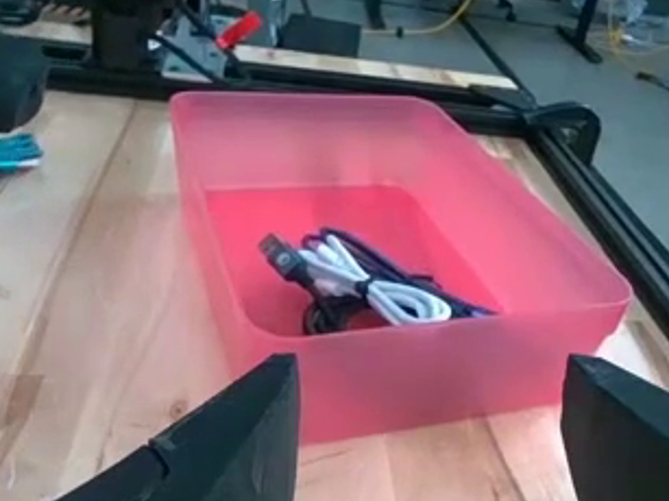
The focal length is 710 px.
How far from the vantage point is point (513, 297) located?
16.34 inches

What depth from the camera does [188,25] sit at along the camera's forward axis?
0.682m

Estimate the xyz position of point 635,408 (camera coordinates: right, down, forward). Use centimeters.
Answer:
(3.6, 1.9, 8.2)

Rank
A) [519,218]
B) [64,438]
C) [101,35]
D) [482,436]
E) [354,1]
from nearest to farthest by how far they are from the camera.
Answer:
1. [64,438]
2. [482,436]
3. [519,218]
4. [101,35]
5. [354,1]

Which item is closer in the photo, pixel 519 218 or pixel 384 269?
pixel 384 269

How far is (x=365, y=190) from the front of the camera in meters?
0.531

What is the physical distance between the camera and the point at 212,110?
474 mm

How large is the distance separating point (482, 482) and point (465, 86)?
0.508m

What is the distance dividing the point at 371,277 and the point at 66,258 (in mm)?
175

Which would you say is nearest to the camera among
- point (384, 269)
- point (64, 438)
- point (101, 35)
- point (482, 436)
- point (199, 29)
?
point (64, 438)

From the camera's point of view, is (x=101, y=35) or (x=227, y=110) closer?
(x=227, y=110)

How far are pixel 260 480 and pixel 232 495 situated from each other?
1.0 cm

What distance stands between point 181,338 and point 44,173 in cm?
19.6

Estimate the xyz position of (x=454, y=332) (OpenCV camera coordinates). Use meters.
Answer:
(0.049, 0.034, 0.290)

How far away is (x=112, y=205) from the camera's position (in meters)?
0.464

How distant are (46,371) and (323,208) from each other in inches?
8.89

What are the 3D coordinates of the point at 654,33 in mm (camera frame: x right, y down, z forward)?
(2201, -1488, 4803)

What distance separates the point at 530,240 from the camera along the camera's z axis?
39.9 centimetres

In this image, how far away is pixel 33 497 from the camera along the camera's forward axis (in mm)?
272

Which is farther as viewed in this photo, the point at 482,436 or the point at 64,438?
the point at 482,436

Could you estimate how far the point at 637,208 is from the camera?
250.0 centimetres

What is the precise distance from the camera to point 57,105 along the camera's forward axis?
586 mm

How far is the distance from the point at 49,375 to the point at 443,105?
0.467m
